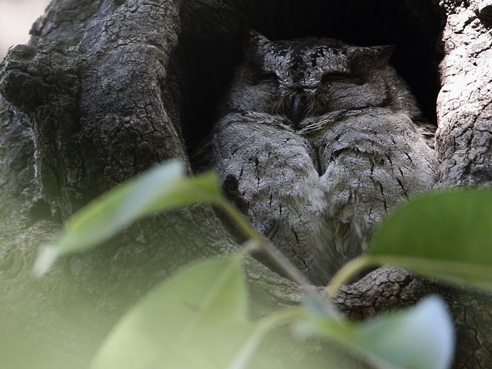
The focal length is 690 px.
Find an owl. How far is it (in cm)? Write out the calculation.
Location: (320, 147)
Edge pixels: (294, 40), (345, 261)
Size in pixels = √((345 − 294)² + (261 − 40)²) = 227 px
Physical size ≈ 13.5 cm
Depth = focal length × physical size / size in pixels = 690 × 13.5 / 227 = 41.0 cm
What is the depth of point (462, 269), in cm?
21.0
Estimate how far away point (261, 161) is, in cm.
40.1
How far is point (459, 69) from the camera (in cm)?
39.0
